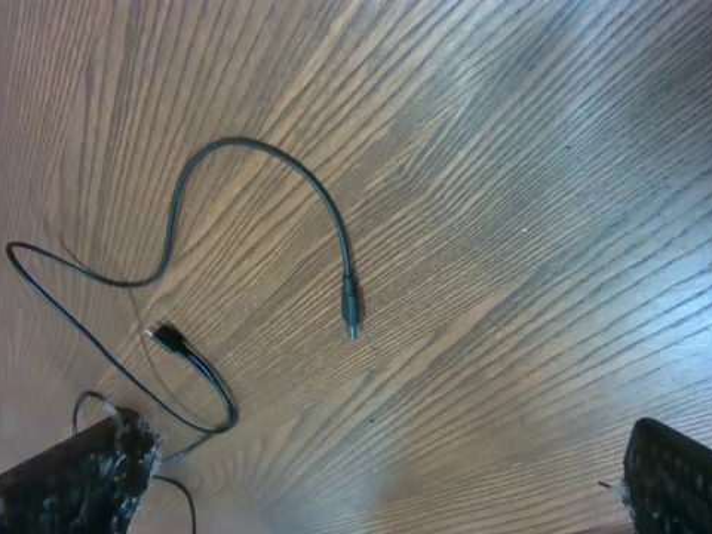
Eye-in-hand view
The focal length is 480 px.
The small connector at (350, 295) is positioned to the gripper's left.
The along-axis distance from the fingertips to the small connector at (350, 295) works out to 0.212 meters.
